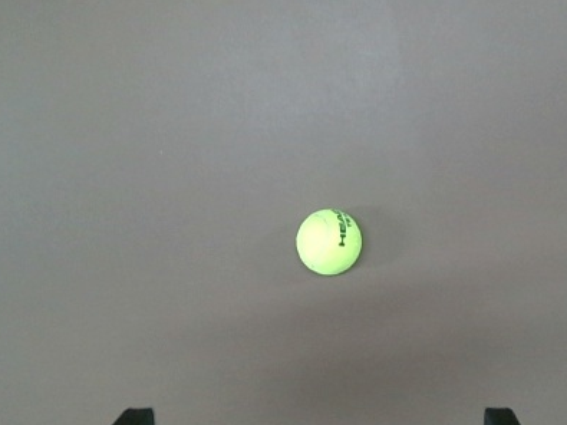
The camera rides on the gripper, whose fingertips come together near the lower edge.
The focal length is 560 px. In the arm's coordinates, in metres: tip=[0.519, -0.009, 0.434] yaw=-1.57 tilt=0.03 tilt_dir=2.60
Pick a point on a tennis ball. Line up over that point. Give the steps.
Tennis ball: at (327, 236)
Spot straight below the gripper: (352, 225)
Offset right in the image ≈ -0.024 m
Offset up in the image ≈ -0.008 m
Image right, in the arm's axes = (cos(yaw), sin(yaw)) = (cos(-1.57), sin(-1.57)) = (0.001, -1.000)
Image up, in the arm's axes = (-sin(yaw), cos(yaw)) = (1.000, 0.001)
Move = offset right × image right + offset up × image up = -0.024 × (0.001, -1.000) + (-0.008) × (1.000, 0.001) = (-0.008, 0.024) m
Goal = tip + move = (0.519, -0.009) + (-0.008, 0.024) = (0.511, 0.015) m
Length of the move = √((-0.008)² + 0.024²) = 0.025 m
Lined up already (within 0.02 m)? 0.025 ≥ 0.02, so no
